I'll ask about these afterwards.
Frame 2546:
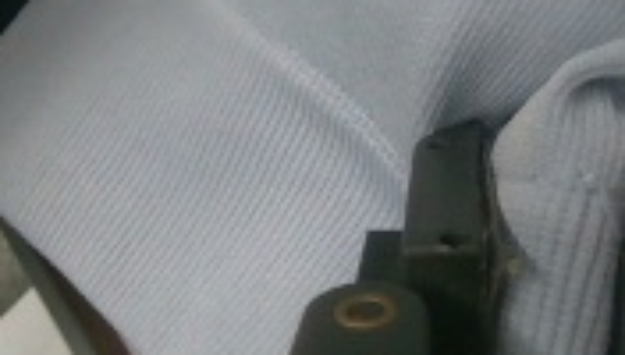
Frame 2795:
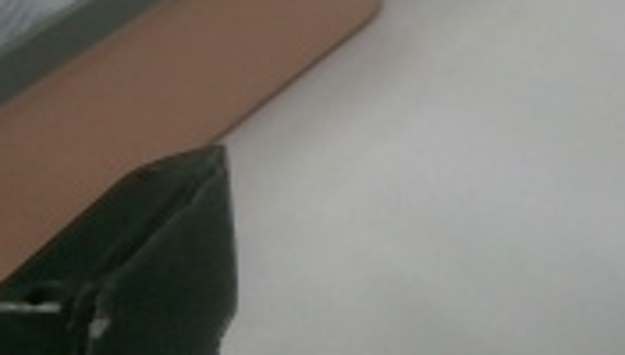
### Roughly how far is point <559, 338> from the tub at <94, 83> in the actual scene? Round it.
About 18 cm

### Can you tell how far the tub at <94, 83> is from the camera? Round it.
About 28 cm

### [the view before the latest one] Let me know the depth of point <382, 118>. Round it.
About 12 cm

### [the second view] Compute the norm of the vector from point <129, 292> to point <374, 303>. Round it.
About 19 cm

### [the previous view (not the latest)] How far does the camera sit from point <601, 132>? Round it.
About 8 cm

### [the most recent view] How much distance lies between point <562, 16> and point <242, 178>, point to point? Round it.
About 15 cm

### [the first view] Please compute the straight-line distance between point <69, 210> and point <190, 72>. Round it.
About 3 cm

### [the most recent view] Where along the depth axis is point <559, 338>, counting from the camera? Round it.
About 23 cm

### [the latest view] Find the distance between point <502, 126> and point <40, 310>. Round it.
About 25 cm

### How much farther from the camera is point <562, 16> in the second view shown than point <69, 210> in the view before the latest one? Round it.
18 cm

